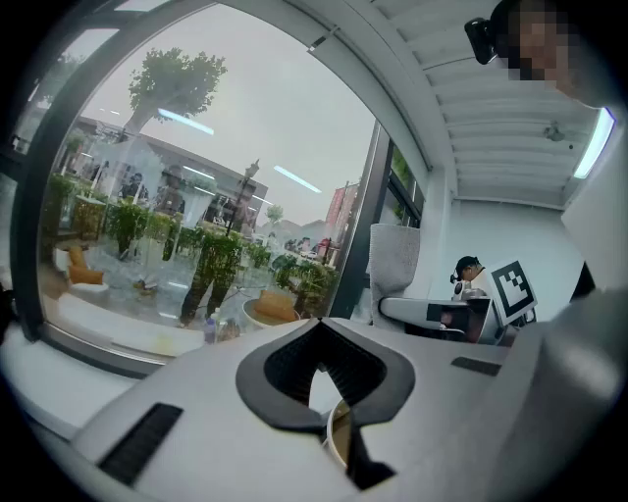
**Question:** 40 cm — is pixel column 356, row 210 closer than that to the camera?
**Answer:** no

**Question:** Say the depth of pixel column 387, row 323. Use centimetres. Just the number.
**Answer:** 16.4

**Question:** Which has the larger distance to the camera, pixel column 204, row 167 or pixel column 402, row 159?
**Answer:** pixel column 402, row 159

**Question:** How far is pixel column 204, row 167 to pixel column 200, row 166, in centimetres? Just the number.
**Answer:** 1.8

